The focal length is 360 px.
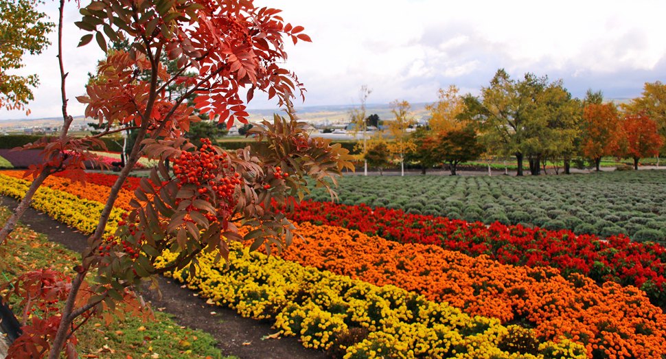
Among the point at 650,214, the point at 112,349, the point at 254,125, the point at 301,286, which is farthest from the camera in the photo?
the point at 650,214

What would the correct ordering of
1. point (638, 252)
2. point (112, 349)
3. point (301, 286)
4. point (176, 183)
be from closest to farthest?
1. point (176, 183)
2. point (112, 349)
3. point (301, 286)
4. point (638, 252)

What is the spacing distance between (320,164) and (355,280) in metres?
3.53

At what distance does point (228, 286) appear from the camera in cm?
488

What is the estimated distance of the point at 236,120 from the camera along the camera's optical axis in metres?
1.96

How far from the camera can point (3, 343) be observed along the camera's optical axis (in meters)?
2.26

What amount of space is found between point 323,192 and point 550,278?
781 centimetres

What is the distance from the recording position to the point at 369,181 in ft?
51.6

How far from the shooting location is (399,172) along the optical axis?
108ft

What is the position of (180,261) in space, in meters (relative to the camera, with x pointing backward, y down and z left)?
(-1.58, 0.36, 0.67)

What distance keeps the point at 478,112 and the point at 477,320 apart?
79.6ft

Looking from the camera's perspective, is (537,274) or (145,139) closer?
(145,139)

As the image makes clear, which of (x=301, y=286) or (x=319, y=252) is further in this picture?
(x=319, y=252)

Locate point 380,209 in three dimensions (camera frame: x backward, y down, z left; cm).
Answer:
(-862, 72, -114)

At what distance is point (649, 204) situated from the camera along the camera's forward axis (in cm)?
959

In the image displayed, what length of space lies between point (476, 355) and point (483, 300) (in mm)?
1255

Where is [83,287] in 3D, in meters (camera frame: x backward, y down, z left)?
(-1.94, 0.58, 1.33)

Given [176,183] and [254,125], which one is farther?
[254,125]

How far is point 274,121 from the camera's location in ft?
5.75

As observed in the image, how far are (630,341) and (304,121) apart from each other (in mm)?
3882

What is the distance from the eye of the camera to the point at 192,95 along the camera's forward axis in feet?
6.45

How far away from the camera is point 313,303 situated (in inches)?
167

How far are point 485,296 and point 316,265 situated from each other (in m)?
2.35
